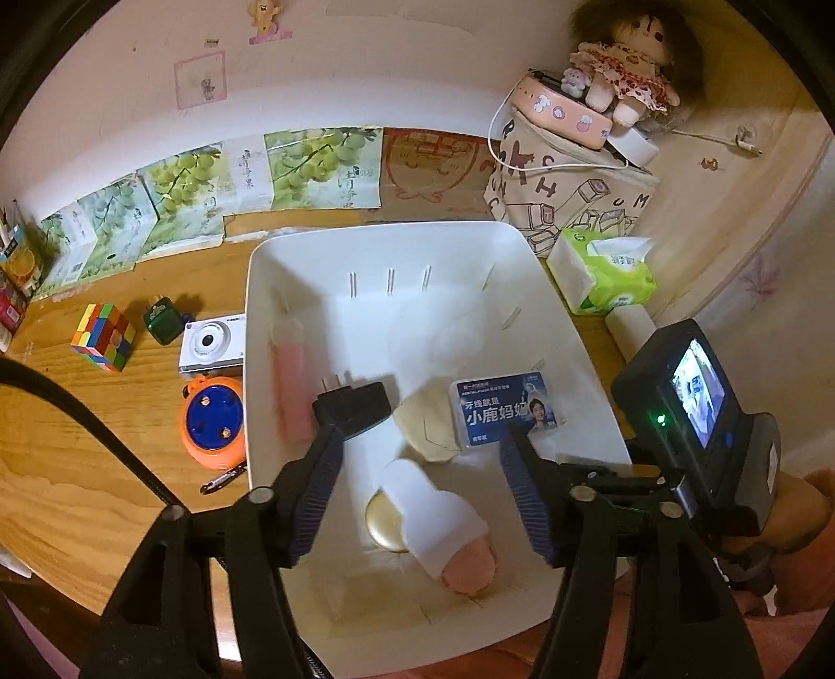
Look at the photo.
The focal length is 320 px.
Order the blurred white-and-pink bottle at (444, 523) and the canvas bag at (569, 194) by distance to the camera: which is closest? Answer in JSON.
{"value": "blurred white-and-pink bottle"}

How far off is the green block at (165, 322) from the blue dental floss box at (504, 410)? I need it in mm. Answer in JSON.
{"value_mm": 334}

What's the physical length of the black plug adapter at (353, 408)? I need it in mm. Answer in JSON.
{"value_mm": 59}

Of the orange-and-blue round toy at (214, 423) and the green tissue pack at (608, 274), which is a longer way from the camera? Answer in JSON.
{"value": "green tissue pack"}

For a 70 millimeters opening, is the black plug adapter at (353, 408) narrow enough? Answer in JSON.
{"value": true}

